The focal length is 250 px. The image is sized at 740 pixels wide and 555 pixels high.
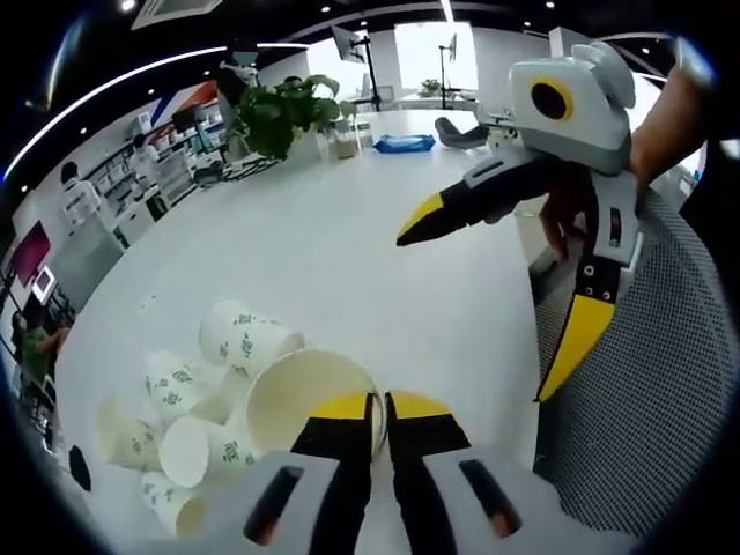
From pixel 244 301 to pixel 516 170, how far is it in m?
0.329

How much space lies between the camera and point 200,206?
25.34 inches

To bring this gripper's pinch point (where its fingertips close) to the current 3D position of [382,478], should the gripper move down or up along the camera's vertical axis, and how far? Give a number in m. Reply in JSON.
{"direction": "down", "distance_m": 0.099}

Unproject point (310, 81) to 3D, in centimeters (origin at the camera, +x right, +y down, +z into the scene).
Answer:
(-19.2, -57.2, 52.9)

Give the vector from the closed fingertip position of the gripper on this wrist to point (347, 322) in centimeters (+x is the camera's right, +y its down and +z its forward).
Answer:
(-2.7, -0.4, 12.3)

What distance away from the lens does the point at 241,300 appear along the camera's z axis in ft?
0.955

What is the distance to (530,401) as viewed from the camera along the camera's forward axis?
0.513 feet

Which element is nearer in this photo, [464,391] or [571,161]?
[571,161]

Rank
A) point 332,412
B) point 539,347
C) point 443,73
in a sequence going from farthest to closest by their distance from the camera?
point 443,73 → point 539,347 → point 332,412

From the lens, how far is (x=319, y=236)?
37.1cm

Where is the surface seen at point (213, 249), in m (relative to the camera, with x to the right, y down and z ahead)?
(-0.322, -0.054, 0.406)

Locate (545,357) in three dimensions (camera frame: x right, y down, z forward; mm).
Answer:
(161, 77, 182)

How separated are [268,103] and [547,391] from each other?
2.505 feet

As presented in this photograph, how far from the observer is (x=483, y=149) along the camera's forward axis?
0.623 meters

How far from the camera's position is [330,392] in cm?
12.2

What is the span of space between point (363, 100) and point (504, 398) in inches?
87.39

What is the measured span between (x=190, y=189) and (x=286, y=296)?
2947mm

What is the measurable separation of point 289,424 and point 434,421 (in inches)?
3.11

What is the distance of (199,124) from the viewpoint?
8.309ft

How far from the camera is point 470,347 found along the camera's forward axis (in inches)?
8.13

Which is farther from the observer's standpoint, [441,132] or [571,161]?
[441,132]

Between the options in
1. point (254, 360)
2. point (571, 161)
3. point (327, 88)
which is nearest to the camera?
point (571, 161)

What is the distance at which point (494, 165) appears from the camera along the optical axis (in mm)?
157

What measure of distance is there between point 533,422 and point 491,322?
109mm

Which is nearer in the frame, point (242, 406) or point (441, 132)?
point (242, 406)

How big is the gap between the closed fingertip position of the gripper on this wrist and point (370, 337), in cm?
10.7

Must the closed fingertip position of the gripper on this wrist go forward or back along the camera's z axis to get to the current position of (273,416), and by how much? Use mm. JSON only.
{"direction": "back", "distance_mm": 23}
